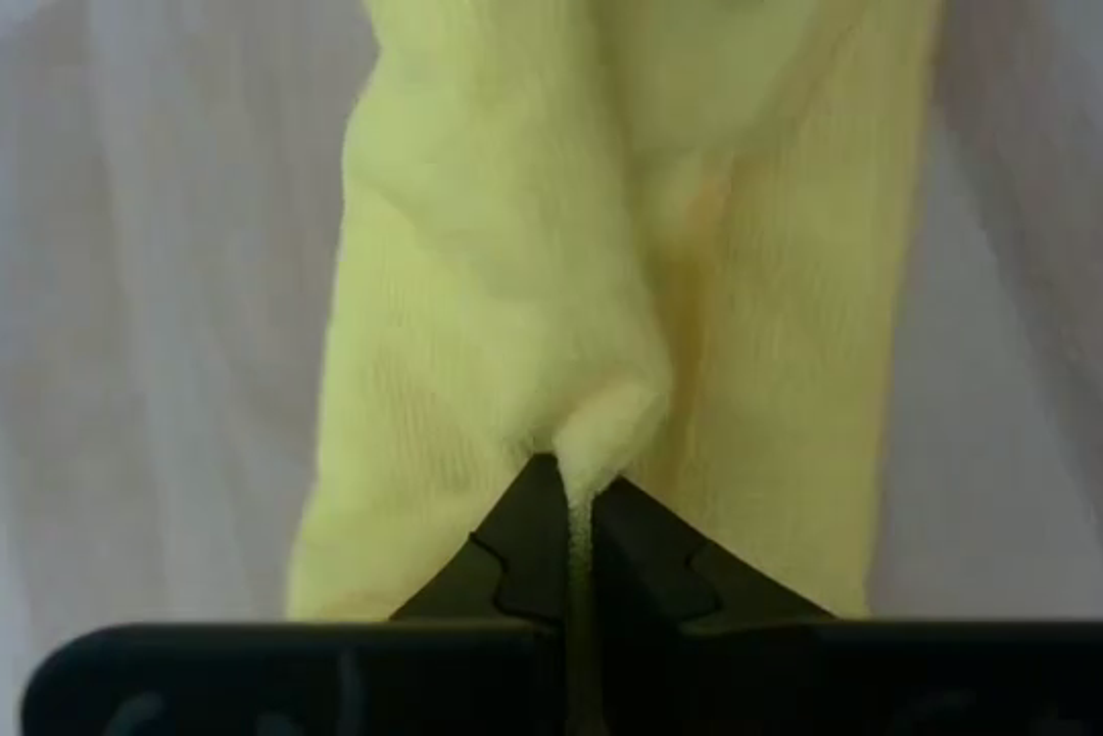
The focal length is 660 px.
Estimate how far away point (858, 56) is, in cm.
12.2
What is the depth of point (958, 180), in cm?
11.8
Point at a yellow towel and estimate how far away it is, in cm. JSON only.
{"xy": [632, 160], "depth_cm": 13.2}
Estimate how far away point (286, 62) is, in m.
0.16
